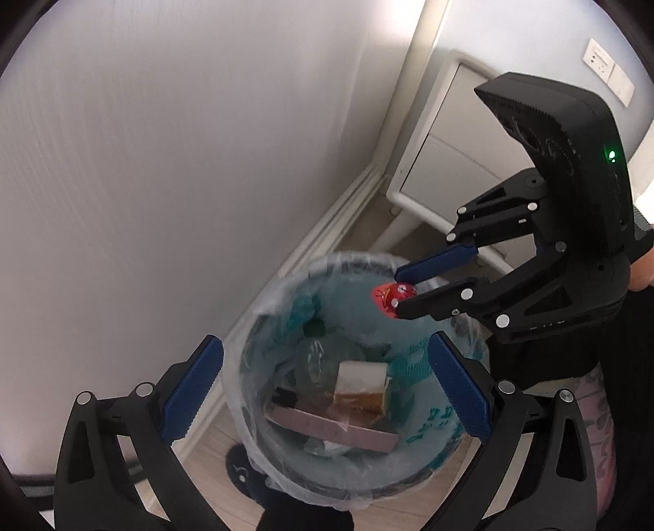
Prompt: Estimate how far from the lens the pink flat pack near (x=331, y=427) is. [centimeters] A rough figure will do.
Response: approx. 24 centimeters

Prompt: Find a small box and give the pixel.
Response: (x=361, y=388)

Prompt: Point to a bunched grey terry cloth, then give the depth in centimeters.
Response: bunched grey terry cloth not visible

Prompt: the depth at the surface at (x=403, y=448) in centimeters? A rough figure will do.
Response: approx. 22 centimeters

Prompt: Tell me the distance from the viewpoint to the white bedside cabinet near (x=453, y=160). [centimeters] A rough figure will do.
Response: approx. 29 centimeters

